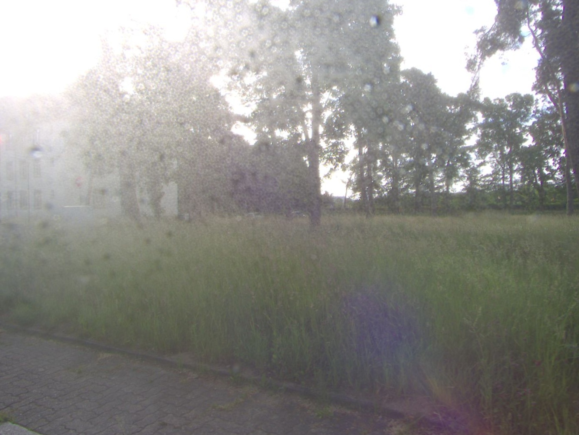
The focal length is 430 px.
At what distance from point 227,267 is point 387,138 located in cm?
1594

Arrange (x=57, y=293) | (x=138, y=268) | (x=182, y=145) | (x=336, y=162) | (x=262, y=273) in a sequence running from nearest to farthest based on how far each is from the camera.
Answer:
(x=262, y=273) < (x=138, y=268) < (x=57, y=293) < (x=336, y=162) < (x=182, y=145)

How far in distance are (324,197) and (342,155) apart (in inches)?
102

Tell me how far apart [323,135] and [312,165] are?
5.78 ft

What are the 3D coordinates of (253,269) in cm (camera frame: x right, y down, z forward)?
(-38, 53, 453)

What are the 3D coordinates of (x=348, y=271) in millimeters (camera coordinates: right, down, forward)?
(631, 543, 4512)

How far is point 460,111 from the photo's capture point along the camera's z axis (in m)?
7.62

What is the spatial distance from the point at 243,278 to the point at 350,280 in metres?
1.17

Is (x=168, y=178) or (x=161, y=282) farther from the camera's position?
(x=168, y=178)

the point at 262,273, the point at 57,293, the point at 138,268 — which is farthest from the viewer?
the point at 57,293

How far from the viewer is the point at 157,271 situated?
5.27m

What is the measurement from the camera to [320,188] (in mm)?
20451

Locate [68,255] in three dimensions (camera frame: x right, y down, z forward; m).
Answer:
(-3.20, 0.53, 6.32)

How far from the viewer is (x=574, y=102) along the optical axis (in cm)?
1035

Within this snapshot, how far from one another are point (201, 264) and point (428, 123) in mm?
48005

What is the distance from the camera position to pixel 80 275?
19.7 ft

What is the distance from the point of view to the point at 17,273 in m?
6.27

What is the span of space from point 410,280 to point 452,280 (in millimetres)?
408

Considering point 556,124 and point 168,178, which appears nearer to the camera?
point 168,178

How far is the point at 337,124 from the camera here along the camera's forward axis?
76.7 ft

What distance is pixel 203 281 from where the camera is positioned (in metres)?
5.09

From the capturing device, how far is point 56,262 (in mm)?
6457

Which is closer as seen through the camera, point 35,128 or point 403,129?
point 35,128
